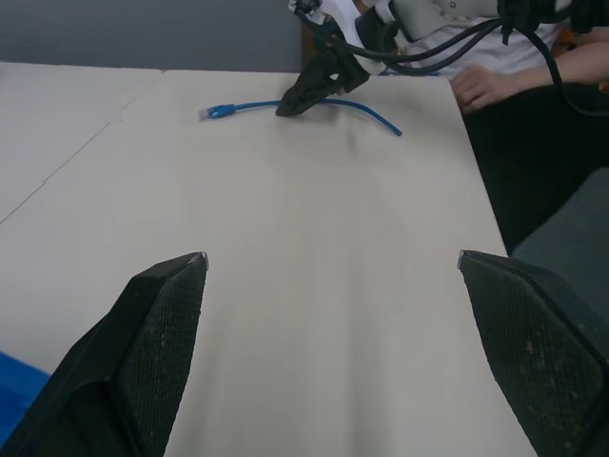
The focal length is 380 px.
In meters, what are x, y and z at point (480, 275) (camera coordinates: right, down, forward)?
(0.043, 0.011, 0.091)

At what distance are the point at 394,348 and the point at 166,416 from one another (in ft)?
0.57

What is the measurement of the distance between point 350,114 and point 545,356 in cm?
40.5

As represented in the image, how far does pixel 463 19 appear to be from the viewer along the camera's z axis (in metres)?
0.32

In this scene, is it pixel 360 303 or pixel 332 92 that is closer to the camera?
pixel 360 303

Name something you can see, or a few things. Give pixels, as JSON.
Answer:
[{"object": "cable", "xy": [354, 106]}]

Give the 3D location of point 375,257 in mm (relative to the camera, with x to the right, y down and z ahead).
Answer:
(52, 20, 276)

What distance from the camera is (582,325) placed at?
62 mm

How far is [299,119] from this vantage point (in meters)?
0.44

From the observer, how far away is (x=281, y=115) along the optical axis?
1.429 feet

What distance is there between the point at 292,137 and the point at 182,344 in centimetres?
35.2

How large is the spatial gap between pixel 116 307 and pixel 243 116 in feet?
1.35

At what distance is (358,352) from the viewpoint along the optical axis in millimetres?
221

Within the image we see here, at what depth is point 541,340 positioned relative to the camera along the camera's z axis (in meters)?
0.07

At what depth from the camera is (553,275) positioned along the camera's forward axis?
0.07 m

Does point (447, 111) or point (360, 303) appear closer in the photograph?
point (360, 303)

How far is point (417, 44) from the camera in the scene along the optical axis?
1.171 feet

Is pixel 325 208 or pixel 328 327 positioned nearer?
pixel 328 327
